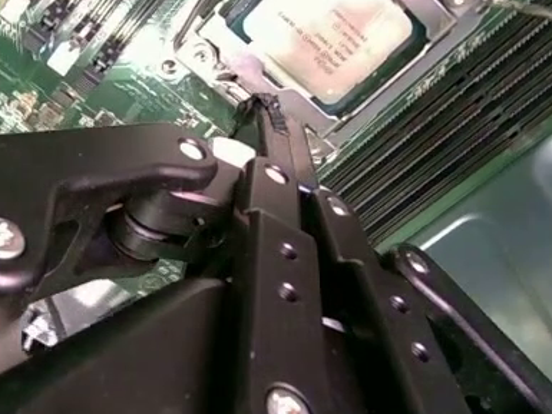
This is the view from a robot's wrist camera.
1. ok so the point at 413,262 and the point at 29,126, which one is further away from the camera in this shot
Looks like the point at 29,126.
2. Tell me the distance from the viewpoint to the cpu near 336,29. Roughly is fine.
0.18 meters.
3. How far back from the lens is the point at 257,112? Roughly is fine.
Estimated at 0.16 meters.
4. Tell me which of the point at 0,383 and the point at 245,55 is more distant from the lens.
It's the point at 245,55.
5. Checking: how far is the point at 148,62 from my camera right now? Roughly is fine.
Depth: 0.19 meters.
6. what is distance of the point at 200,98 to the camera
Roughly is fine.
That's 0.20 meters.
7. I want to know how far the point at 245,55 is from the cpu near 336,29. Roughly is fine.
About 0.03 meters apart.
